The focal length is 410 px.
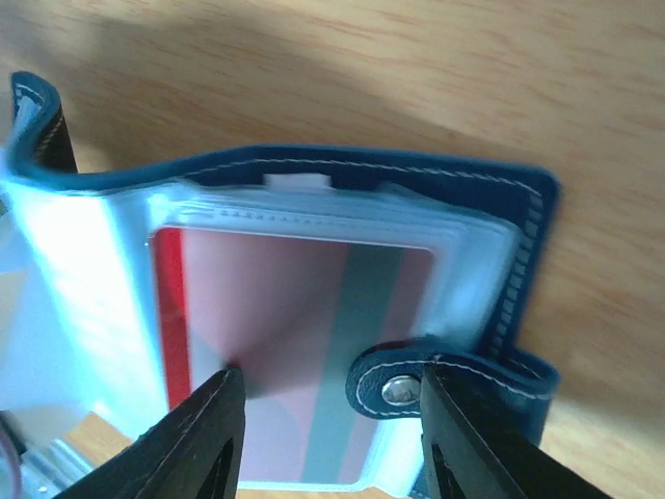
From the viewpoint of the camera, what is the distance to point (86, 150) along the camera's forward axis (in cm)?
14.0

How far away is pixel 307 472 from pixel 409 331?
0.06 m

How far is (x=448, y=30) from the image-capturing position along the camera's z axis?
7.4 centimetres

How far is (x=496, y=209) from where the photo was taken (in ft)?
0.25

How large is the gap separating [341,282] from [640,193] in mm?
55

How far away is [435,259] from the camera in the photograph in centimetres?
8.0

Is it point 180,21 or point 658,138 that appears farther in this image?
point 180,21

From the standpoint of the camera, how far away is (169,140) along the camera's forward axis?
0.390 ft

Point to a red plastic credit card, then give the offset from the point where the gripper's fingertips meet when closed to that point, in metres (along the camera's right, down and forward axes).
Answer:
(261, 312), offset (-0.015, -0.020, -0.007)

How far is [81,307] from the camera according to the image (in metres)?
0.10

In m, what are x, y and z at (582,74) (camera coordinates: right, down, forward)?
(0.042, -0.028, 0.067)

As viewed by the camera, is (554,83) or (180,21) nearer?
(554,83)

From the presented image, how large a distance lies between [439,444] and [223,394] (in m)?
0.04

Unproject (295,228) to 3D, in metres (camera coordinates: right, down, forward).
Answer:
(-0.006, -0.003, 0.078)

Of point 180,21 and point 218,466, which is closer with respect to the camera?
point 218,466

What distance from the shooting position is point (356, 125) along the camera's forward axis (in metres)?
0.09

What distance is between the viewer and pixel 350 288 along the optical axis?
0.276 ft

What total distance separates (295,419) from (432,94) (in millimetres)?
84
